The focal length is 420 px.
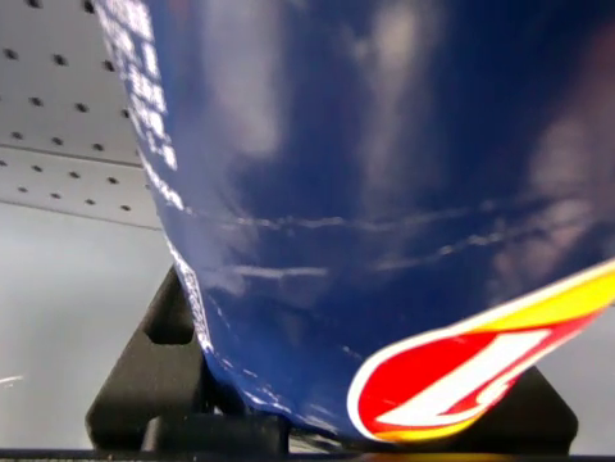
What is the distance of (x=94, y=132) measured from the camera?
215 millimetres

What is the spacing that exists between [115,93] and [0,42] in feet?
0.18

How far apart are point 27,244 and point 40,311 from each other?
54 mm

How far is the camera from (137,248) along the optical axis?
10.89 inches

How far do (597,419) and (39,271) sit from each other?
1.086 ft

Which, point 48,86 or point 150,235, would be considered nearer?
point 48,86

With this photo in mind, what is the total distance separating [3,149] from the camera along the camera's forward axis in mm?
237

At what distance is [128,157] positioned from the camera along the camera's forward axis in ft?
0.74

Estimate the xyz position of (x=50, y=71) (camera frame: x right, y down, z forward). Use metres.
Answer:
(-0.123, -0.076, 0.190)

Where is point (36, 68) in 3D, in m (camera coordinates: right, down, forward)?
(-0.130, -0.078, 0.190)

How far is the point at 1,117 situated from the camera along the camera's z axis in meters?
0.22

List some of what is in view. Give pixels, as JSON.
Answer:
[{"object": "held chips can", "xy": [382, 193]}]

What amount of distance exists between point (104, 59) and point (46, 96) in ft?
0.15

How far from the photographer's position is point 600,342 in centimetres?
22.7

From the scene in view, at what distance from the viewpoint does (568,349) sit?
0.23 metres

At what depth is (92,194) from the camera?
0.26m

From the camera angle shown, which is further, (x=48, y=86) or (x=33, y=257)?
(x=33, y=257)
